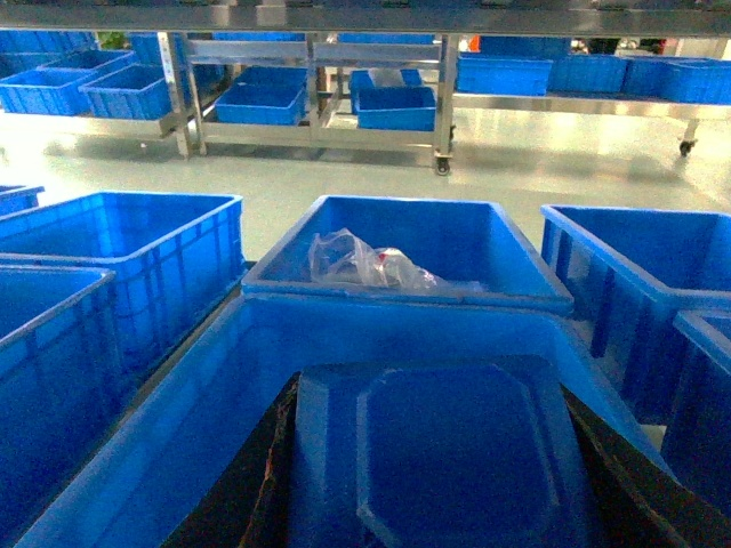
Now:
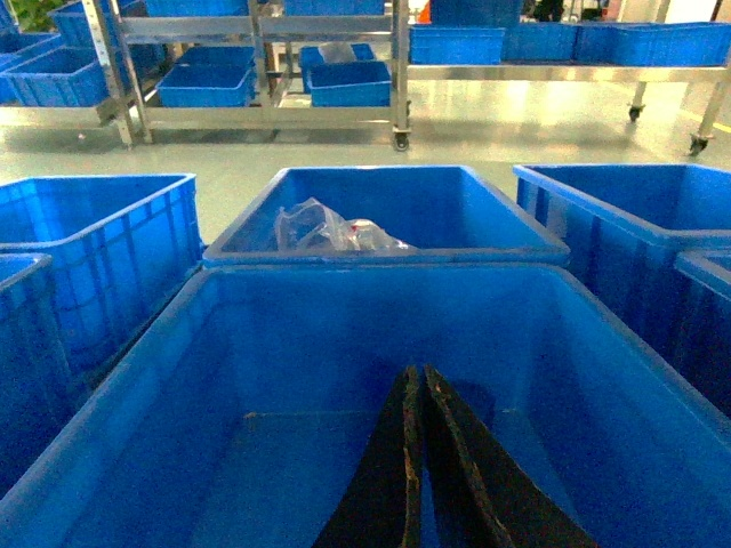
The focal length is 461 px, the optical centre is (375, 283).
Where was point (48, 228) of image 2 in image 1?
[110, 237]
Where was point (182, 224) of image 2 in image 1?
[226, 242]
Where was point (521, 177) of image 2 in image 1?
[547, 218]
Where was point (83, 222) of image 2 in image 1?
[141, 233]
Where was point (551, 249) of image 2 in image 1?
[556, 298]
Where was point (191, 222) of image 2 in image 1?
[235, 240]
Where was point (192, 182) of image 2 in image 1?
[239, 203]
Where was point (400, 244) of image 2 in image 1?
[426, 274]
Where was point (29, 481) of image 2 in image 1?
[96, 466]
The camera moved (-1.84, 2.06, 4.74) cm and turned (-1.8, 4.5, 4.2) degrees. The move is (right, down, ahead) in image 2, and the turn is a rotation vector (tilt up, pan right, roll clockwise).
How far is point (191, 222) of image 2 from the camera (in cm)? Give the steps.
In image 1: (235, 240)
Lens distortion: small
Without the rotation = (235, 240) rotated by (1.8, -4.5, -4.2) degrees = (190, 236)
Shift in y = 236 - 222 = 14 px
Pixels from centre = 236 - 283 = -47 px
Depth = (focal length · move down - pixels from centre · move ahead) / shift = (461 · 2.06 - (-47) · 4.74) / 14 = (949.66 - (-222.78)) / 14 = 1172.44 / 14 = 83.7 cm
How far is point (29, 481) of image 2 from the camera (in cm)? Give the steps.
In image 1: (96, 466)
Lens distortion: small
Without the rotation = (96, 466) rotated by (1.8, -4.5, -4.2) degrees = (63, 480)
Shift in x = 63 - 29 = 34 px
Pixels from centre = 63 - 375 = -312 px
Depth = (focal length · move right - pixels from centre · move ahead) / shift = (461 · (-1.84) - (-312) · 4.74) / 34 = (-848.24 - (-1478.88)) / 34 = 630.64 / 34 = 18.5 cm
